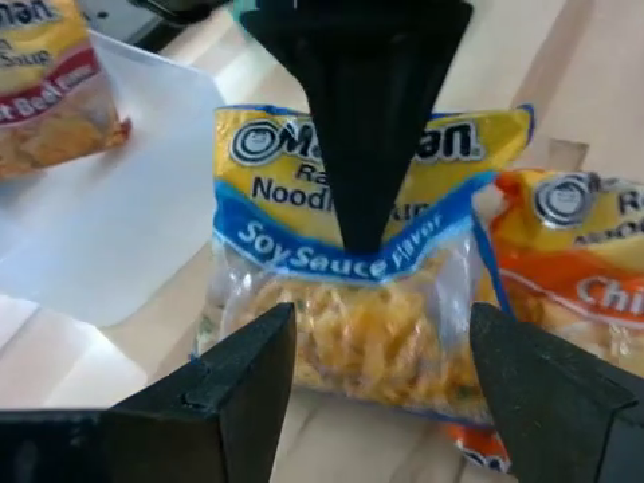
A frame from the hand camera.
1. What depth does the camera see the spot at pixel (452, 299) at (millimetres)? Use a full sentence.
The spot at pixel (452, 299) appears at a camera distance of 123 mm.
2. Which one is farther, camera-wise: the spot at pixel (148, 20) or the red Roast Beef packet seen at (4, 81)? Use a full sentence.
Of the spot at pixel (148, 20) and the red Roast Beef packet seen at (4, 81), the camera is farther from the spot at pixel (148, 20).
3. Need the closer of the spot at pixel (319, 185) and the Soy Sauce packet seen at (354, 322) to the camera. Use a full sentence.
Checking the spot at pixel (319, 185) against the Soy Sauce packet seen at (354, 322), the one with less depth is the Soy Sauce packet seen at (354, 322).
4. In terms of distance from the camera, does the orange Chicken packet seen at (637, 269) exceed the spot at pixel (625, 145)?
no
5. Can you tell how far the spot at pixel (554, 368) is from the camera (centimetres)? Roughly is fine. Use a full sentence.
The distance between the lens and the spot at pixel (554, 368) is 7 cm.
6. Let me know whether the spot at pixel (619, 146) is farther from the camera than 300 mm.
no
